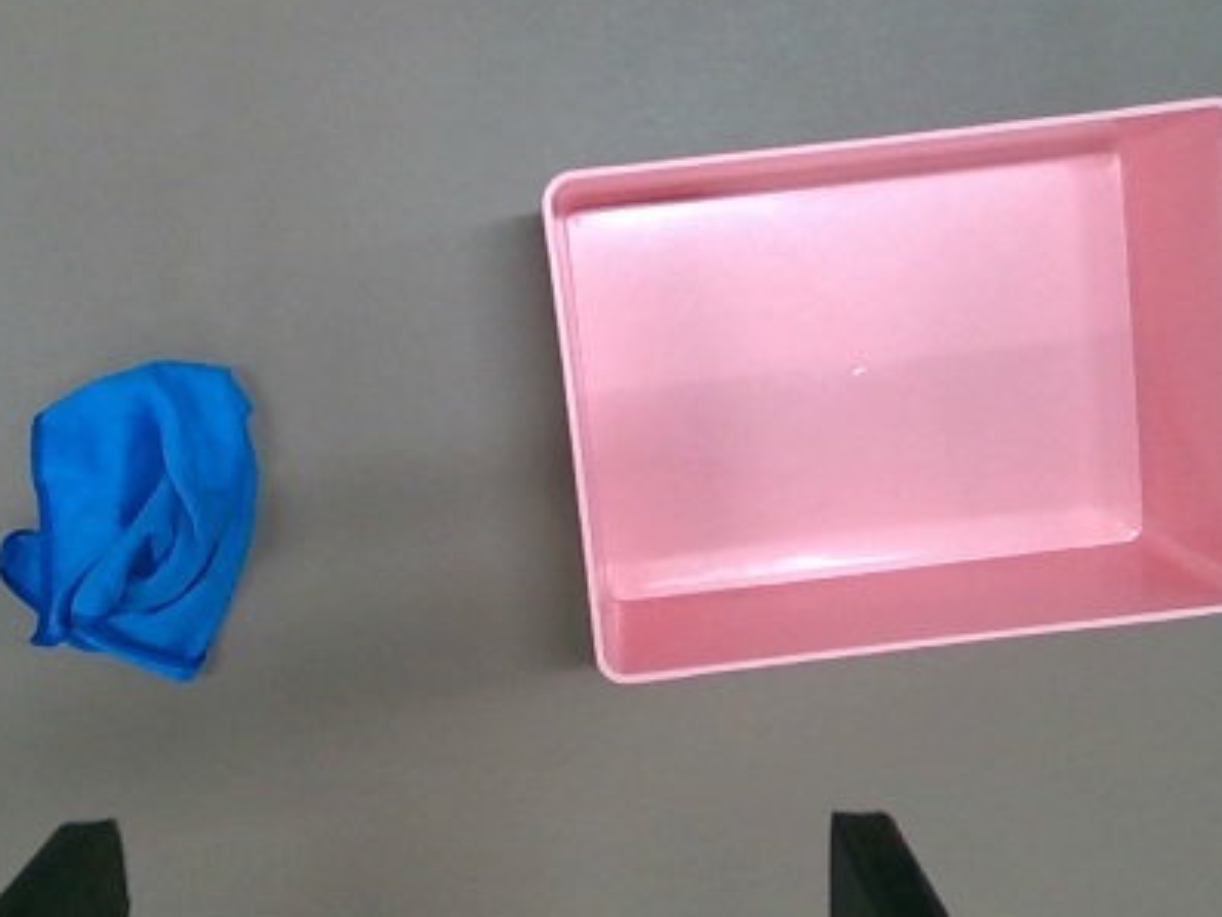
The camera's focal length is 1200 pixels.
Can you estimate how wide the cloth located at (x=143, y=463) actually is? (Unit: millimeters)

Around 112 mm, I'd say.

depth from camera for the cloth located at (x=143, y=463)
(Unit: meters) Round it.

It's roughly 0.62 m from the lens.

